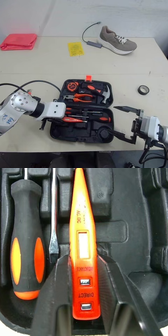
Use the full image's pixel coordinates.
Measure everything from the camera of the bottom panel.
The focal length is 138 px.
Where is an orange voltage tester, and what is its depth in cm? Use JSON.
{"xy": [82, 220], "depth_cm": 9.7}
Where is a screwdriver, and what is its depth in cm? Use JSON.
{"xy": [26, 262], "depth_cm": 9.8}
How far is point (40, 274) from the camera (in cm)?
10.2
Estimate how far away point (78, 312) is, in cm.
8.6
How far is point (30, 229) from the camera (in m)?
0.10
